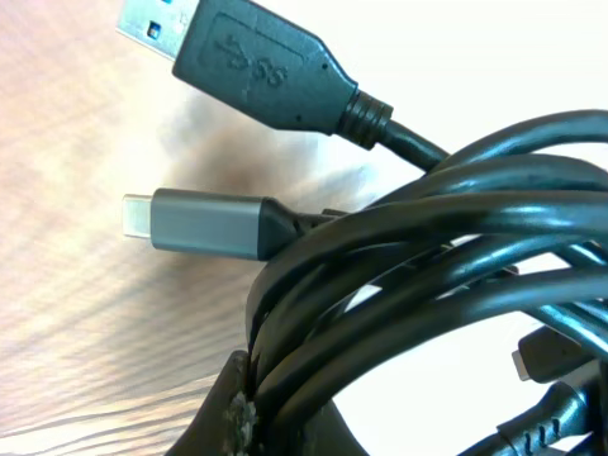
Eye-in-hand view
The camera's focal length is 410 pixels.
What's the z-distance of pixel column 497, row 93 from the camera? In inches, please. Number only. 6.5
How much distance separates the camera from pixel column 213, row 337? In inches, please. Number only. 7.4
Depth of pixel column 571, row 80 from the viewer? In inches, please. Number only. 6.5
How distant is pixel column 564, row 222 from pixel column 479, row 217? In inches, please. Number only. 0.4
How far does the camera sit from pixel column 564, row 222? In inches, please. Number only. 2.3
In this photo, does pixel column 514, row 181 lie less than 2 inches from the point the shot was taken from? No.
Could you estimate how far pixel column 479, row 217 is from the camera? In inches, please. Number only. 2.3
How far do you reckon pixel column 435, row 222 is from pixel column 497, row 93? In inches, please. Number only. 5.1
